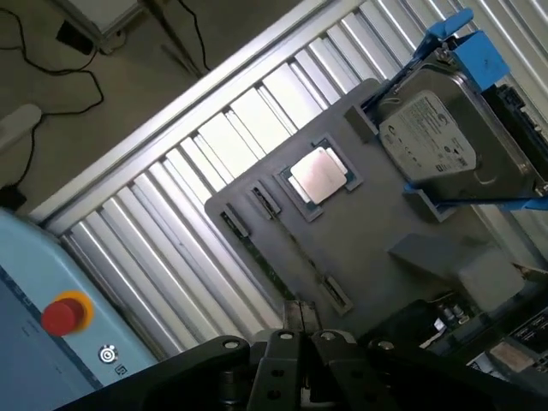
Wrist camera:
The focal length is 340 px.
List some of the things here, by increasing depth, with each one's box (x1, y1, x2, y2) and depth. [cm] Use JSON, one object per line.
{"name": "silver CPU processor", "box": [374, 48, 548, 201], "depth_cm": 21.5}
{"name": "blue control box", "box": [0, 210, 157, 411], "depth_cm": 29.9}

